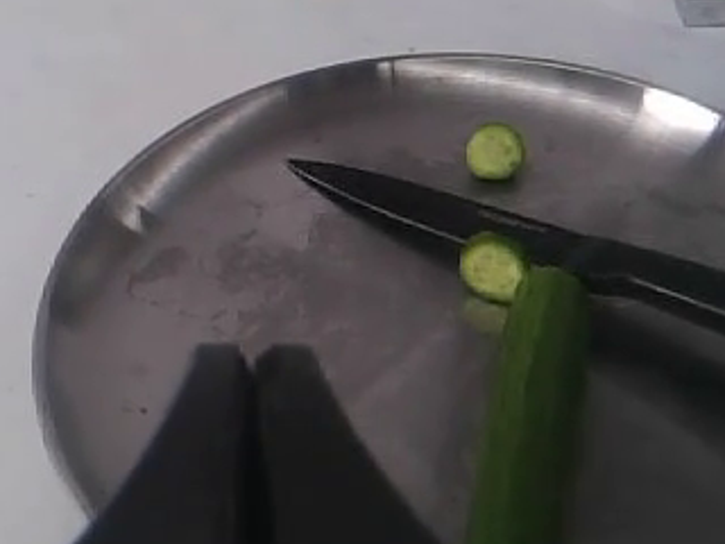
What is the distance between pixel x=48, y=69 and the vegetable near x=522, y=431, measured point to point in m?
=> approx. 0.278 meters
What is the distance between pixel x=352, y=343 and pixel x=655, y=370, measured point to point in m?
=> approx. 0.085 meters
What is the distance between pixel x=103, y=461 and pixel x=685, y=255, measured point to point in m?
=> approx. 0.190 meters
What is the distance between pixel x=329, y=125 and pixel x=148, y=28, measured point to point in m?
=> approx. 0.129 meters
